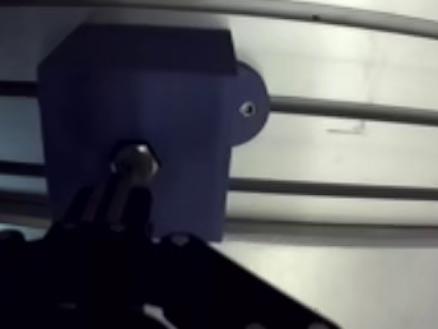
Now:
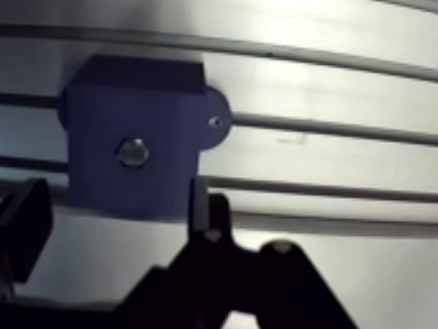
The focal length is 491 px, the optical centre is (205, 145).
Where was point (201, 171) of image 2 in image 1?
[233, 173]
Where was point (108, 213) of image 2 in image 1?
hidden
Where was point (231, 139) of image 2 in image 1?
[268, 130]
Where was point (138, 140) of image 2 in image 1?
[141, 147]
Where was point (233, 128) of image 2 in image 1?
[272, 116]
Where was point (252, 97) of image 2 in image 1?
[295, 75]
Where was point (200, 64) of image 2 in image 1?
[227, 32]
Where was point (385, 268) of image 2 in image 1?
out of view
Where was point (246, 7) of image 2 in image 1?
out of view
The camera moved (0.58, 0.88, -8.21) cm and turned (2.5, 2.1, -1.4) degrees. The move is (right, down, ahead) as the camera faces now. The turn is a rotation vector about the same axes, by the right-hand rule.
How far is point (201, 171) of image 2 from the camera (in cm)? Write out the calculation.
Match in image 1: (233, 173)
Lens distortion: small
Without the rotation = (233, 173) rotated by (-2.5, -2.1, 1.4) degrees = (214, 195)
Shift in y = 195 − 171 = 24 px
Pixels from centre = 195 − 145 = 50 px
Depth = (focal length × move down − pixels from centre × move ahead) ÷ shift = (491 × 0.88 − 50 × (-8.21)) ÷ 24 = (432.08 − (-410.5)) ÷ 24 = 842.58 ÷ 24 = 35.1 cm
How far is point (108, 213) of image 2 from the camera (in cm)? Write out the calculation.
Match in image 1: hidden, so can't triangulate
Depth by eye ≈ 35.8 cm
